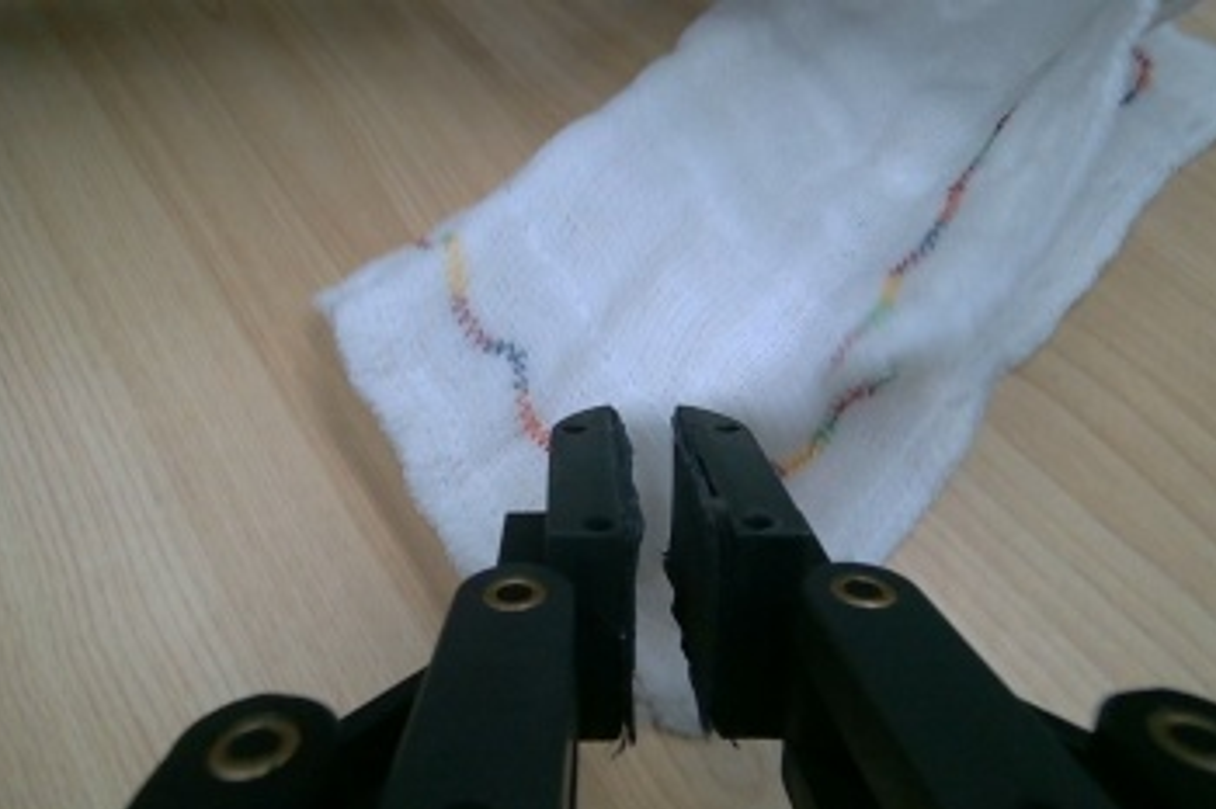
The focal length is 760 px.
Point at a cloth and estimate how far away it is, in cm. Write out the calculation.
Position in the image: (800, 237)
Edges: (644, 78), (971, 438)
Apparent size = √((971 - 644)² + (438 - 78)²) = 486 px
Real size ≈ 12.5 cm
Distance = focal length · real size / apparent size = 760 · 12.5 / 486 = 19.5 cm
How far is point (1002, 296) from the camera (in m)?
0.191
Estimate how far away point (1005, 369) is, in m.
0.185
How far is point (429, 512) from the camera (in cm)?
15.0
